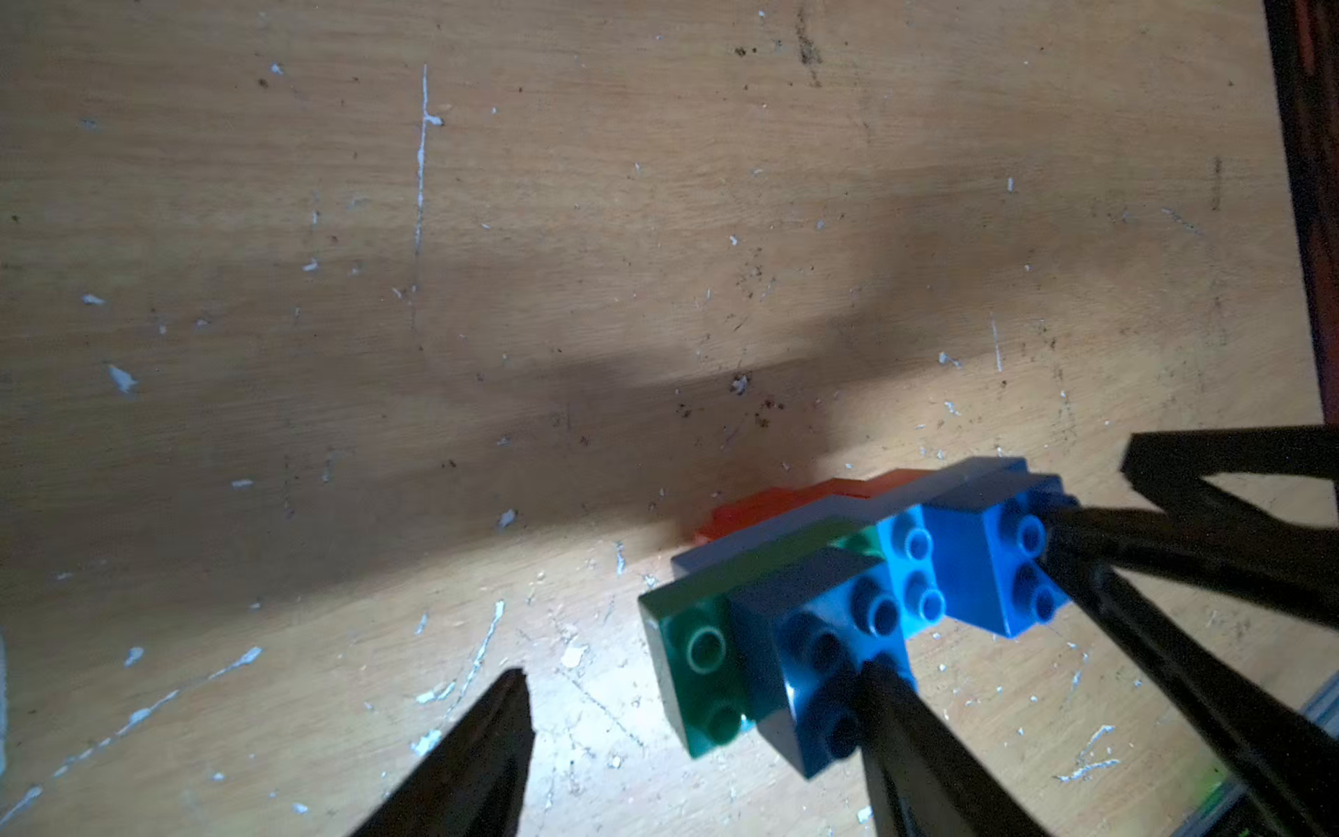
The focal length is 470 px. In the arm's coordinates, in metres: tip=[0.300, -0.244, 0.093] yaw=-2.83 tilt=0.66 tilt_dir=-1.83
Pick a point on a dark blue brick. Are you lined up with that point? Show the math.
Dark blue brick: pixel (819, 644)
Spot straight below the gripper: (683, 688)
Gap right in the image ≈ 0.019 m
Gap up in the image ≈ 0.012 m
Image right, in the arm's axes = (cos(yaw), sin(yaw)) = (cos(-2.83), sin(-2.83)) = (-0.952, -0.307)
Image up, in the arm's axes = (-sin(yaw), cos(yaw)) = (0.307, -0.952)
Move = gap right · image right + gap up · image up = 0.019 · (-0.952, -0.307) + 0.012 · (0.307, -0.952) = (-0.014, -0.017) m
Target = tip + move = (0.300, -0.244) + (-0.014, -0.017) = (0.286, -0.261) m
Length of the move = √((-0.014)² + (-0.017)²) = 0.022 m
Lined up (within 0.02 m)? 0.022 ≥ 0.02, so no
